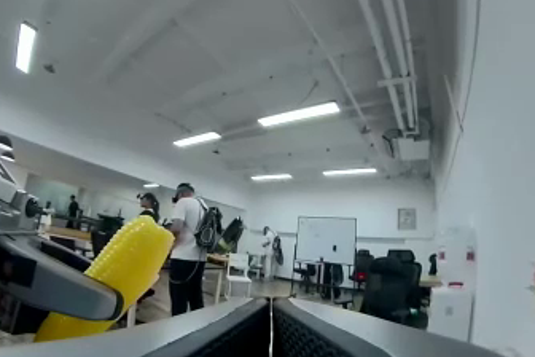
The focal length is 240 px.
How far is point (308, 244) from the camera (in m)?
4.63
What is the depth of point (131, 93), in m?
4.32
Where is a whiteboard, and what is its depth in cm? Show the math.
Position in the image: (322, 238)
Edges: (298, 237), (355, 241)
Size in the image = sqrt((355 - 298)^2 + (241 - 237)^2) = 57 px
Real size ≈ 112.0 cm
Distance from the camera = focal length * real size / size in the image = 240 * 112.0 / 57 = 471.6 cm
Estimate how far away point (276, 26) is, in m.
2.72
